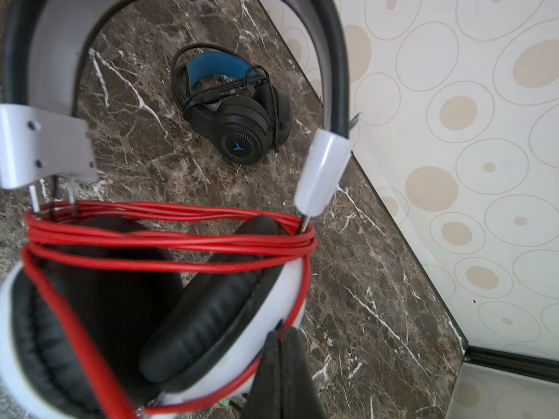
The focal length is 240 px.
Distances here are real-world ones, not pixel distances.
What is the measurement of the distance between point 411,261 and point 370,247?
0.135 m

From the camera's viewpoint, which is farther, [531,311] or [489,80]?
[531,311]

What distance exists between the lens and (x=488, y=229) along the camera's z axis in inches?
18.86

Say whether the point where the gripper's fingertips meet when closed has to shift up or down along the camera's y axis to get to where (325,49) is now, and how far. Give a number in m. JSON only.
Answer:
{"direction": "up", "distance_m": 0.108}

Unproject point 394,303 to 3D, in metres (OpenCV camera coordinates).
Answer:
(0.251, 0.191, 0.511)

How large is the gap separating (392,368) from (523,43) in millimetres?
549

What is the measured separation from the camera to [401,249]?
22.39 inches

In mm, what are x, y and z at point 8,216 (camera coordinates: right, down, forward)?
(-307, 7, 270)

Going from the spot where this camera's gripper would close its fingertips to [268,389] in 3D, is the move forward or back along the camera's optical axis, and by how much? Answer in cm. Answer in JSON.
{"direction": "back", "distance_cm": 3.1}

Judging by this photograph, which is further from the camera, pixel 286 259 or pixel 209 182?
pixel 209 182

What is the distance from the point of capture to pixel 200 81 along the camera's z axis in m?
0.432

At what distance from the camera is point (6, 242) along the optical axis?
264 millimetres

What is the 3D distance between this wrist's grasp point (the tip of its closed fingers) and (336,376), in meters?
0.390

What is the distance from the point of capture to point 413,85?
1.495ft

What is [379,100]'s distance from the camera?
51.5cm

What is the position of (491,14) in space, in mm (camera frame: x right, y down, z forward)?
(317, -273, 345)

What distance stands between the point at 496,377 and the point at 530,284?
0.251 m

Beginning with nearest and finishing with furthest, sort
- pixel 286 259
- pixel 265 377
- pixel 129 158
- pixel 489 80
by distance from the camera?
pixel 265 377 → pixel 286 259 → pixel 129 158 → pixel 489 80

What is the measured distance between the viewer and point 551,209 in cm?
39.7

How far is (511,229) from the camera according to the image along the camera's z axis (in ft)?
1.473

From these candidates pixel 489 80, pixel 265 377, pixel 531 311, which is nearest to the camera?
pixel 265 377

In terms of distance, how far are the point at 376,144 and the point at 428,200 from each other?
0.170m

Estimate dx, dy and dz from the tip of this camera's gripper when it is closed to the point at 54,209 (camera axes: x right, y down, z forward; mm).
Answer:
(-105, -49, 16)

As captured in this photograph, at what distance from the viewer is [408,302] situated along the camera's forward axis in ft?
1.744

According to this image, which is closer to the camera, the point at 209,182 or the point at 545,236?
the point at 209,182

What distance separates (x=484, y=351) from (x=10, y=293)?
85.5 cm

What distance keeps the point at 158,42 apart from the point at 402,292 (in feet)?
2.223
